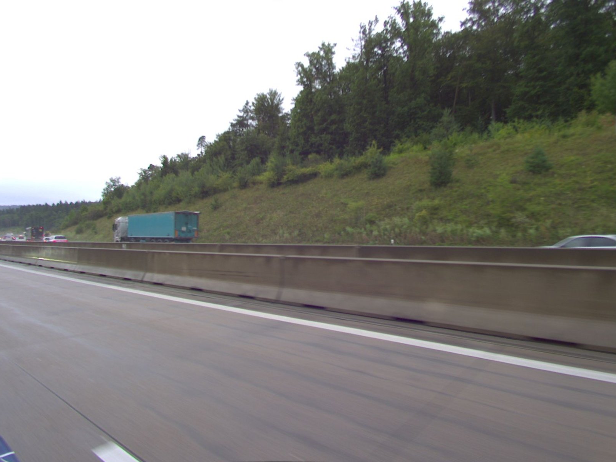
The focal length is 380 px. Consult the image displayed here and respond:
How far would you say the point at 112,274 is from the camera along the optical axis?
44.2ft

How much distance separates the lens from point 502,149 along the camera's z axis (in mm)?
37244

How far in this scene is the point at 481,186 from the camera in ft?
108

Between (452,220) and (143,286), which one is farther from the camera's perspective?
(452,220)

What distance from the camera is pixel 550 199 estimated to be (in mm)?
28231

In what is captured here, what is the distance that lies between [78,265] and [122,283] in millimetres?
4723

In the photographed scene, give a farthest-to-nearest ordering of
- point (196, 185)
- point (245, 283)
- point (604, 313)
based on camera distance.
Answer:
point (196, 185) > point (245, 283) > point (604, 313)

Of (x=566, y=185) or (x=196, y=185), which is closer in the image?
(x=566, y=185)

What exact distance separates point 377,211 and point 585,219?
15.4m

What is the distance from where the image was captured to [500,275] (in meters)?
5.92

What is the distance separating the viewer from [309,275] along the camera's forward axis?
26.3 ft

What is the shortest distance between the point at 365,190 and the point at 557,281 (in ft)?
118

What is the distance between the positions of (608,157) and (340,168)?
87.8 ft

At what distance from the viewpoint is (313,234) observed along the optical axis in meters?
37.4

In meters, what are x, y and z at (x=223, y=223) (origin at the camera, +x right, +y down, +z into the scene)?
(-11.32, -1.03, 50.78)

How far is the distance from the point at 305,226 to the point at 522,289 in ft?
112

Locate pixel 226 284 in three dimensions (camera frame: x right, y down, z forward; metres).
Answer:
(-2.08, 1.31, 9.56)

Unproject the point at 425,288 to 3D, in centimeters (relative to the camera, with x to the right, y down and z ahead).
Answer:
(192, 92, 650)

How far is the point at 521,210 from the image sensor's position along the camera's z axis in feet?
93.3

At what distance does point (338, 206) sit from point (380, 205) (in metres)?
5.06

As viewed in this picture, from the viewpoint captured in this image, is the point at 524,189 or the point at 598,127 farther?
the point at 598,127

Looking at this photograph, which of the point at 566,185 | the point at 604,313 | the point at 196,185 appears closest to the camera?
the point at 604,313

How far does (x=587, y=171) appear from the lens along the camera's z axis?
29395mm
